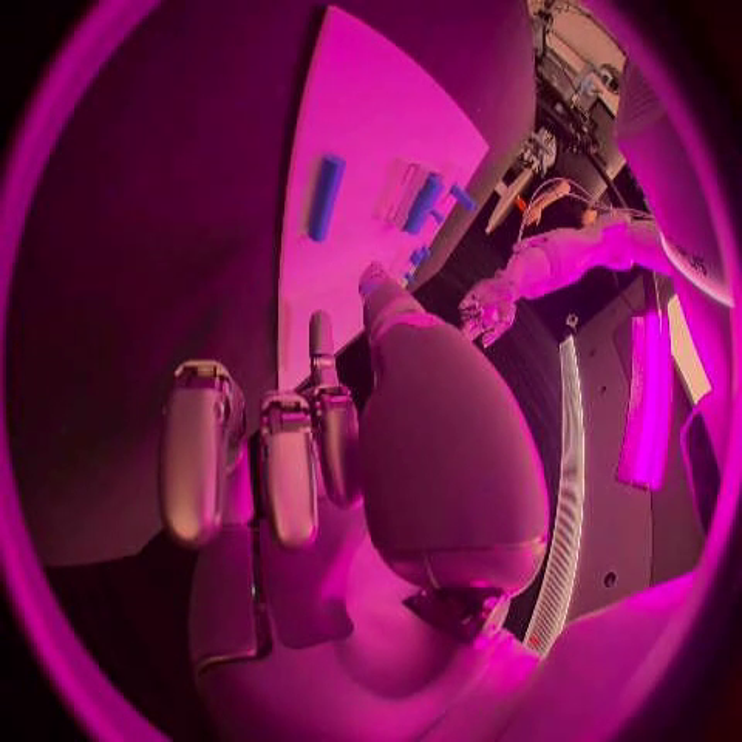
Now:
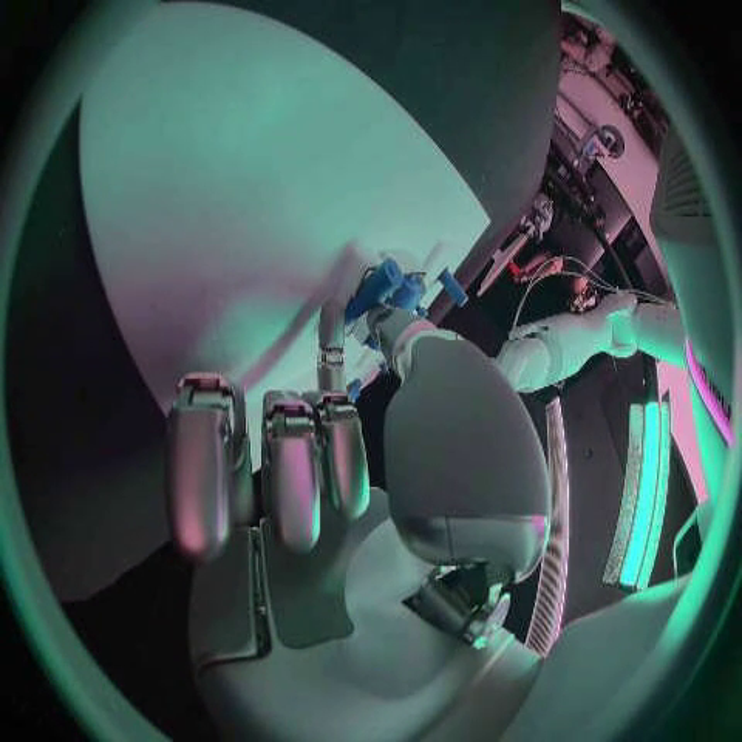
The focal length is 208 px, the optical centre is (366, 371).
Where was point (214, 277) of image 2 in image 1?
[332, 152]
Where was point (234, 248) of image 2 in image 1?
[345, 137]
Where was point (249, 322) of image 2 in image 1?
[340, 191]
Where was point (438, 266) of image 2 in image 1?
[448, 181]
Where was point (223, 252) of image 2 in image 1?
[340, 138]
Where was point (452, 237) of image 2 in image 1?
[458, 156]
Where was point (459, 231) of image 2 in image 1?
[463, 152]
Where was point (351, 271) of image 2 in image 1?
[397, 167]
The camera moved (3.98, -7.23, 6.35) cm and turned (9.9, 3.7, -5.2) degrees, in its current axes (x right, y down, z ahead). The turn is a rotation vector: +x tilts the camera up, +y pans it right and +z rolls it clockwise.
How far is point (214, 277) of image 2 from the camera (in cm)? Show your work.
Match in image 1: (332, 152)
Lens distortion: too large to triangulate
Estimated depth ≈ 6.7 cm
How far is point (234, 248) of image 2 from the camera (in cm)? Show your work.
Match in image 1: (345, 137)
Lens distortion: too large to triangulate
Estimated depth ≈ 6.6 cm
